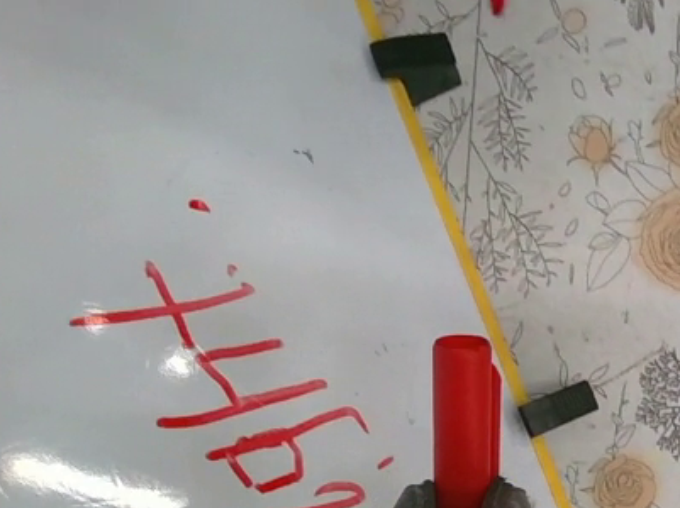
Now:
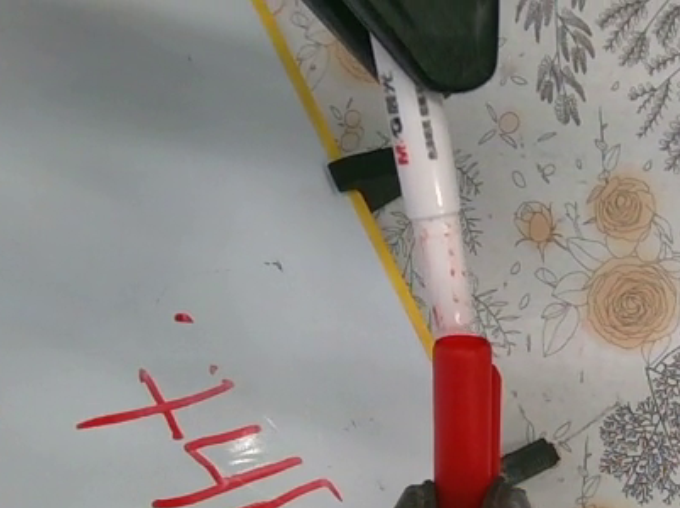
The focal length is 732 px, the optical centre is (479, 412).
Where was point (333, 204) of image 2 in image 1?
[372, 90]
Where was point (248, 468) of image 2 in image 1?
[267, 388]
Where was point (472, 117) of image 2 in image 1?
[532, 11]
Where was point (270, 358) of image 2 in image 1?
[296, 263]
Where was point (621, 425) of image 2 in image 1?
[663, 373]
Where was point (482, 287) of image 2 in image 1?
[525, 207]
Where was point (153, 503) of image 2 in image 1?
[157, 421]
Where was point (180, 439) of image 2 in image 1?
[191, 348]
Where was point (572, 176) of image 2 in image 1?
[639, 91]
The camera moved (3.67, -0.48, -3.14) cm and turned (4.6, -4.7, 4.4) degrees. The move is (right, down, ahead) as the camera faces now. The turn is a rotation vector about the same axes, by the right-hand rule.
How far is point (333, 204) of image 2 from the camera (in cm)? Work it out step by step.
In image 1: (372, 90)
Lens distortion: small
With the camera's turn undone = (372, 90) rotated by (-4.6, 4.7, -4.4) degrees = (414, 167)
Shift in x = 414 - 333 = 81 px
Pixels from centre = 414 - 479 = -65 px
Depth = (focal length × move right - pixels from centre × move ahead) / shift = (732 × 3.67 - (-65) × (-3.14)) / 81 = (2686.44 - 204.1) / 81 = 2482.34 / 81 = 30.6 cm
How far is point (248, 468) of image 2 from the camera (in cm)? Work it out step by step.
In image 1: (267, 388)
Lens distortion: small
With the camera's turn undone = (267, 388) rotated by (-4.6, 4.7, -4.4) degrees = (331, 460)
Shift in x = 331 - 248 = 83 px
Pixels from centre = 331 - 479 = -148 px
Depth = (focal length × move right - pixels from centre × move ahead) / shift = (732 × 3.67 - (-148) × (-3.14)) / 83 = (2686.44 - 464.72) / 83 = 2221.72 / 83 = 26.8 cm
